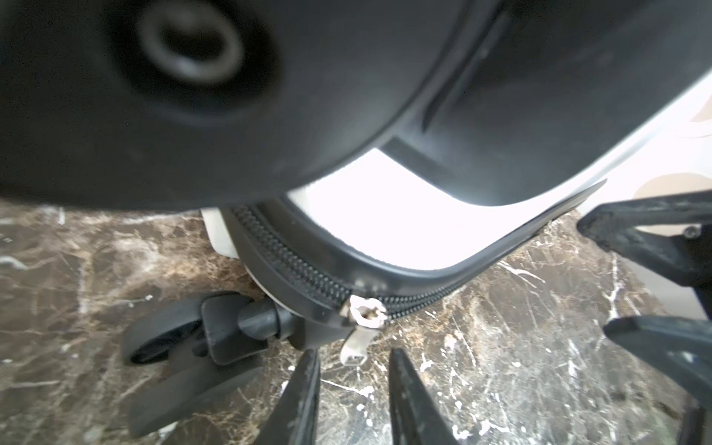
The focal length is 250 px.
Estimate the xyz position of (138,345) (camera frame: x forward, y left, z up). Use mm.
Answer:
(111, 96, -52)

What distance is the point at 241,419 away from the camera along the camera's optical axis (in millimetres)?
145

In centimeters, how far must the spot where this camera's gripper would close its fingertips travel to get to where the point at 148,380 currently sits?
12.7

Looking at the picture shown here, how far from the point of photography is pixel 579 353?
0.28 m

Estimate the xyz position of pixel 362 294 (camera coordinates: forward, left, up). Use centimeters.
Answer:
(8.2, -0.3, -2.2)

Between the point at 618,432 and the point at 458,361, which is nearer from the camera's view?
the point at 458,361

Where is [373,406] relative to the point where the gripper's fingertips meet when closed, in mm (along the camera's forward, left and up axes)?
(80, -14, -71)

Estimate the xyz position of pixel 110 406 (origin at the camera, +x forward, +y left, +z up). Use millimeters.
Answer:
(129, 126, -90)

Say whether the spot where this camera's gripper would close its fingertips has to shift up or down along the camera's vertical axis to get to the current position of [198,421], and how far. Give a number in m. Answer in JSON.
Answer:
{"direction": "down", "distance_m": 0.053}

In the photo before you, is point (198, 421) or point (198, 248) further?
point (198, 248)

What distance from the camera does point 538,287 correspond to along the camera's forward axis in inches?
12.55

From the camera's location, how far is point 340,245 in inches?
2.88

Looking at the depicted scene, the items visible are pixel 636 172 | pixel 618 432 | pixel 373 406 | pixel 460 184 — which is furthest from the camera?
pixel 636 172

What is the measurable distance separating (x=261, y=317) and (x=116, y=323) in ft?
0.32

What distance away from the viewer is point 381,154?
63 millimetres

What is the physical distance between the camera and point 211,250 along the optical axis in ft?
0.62

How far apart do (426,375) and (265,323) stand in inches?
5.72

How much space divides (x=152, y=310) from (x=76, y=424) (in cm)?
5.5

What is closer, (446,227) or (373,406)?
(446,227)

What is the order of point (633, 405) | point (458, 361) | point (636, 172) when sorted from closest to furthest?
1. point (458, 361)
2. point (633, 405)
3. point (636, 172)

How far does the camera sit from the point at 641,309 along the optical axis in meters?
0.39

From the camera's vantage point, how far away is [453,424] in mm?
189

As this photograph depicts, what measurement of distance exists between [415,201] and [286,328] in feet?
0.33

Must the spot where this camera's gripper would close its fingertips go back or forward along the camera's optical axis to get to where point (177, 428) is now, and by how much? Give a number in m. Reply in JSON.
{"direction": "forward", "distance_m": 0.039}

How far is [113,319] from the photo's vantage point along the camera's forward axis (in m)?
0.15

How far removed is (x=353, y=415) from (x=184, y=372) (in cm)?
11.2
